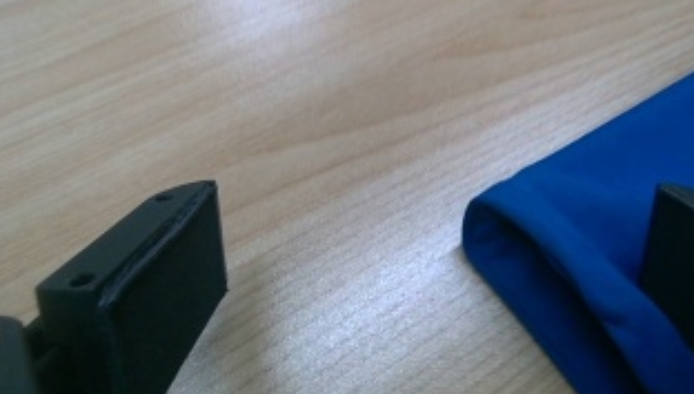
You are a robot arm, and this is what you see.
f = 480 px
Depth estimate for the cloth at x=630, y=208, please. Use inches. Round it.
roughly 4 inches
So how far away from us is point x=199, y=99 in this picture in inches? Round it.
roughly 6 inches
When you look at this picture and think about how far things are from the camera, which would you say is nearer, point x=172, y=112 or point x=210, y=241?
point x=210, y=241
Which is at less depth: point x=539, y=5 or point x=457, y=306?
point x=457, y=306
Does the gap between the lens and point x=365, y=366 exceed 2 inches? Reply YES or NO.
YES
